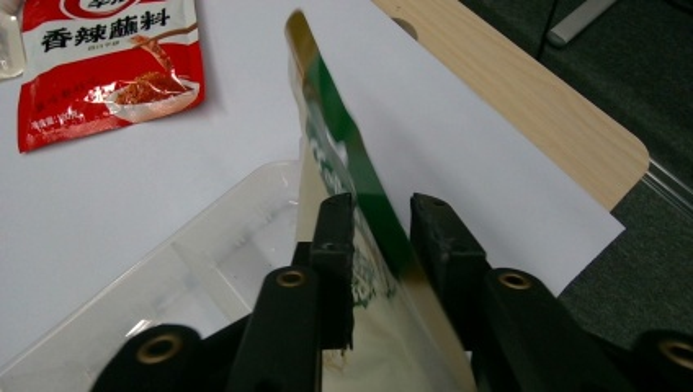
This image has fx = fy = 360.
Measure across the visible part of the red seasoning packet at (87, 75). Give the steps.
Real span ≈ 15.8 cm
Endpoints: (25, 75), (203, 75)
Span in pixels = 203 - 25 = 178 px
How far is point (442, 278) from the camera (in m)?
0.076
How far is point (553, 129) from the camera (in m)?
0.319
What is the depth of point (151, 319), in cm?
24.1
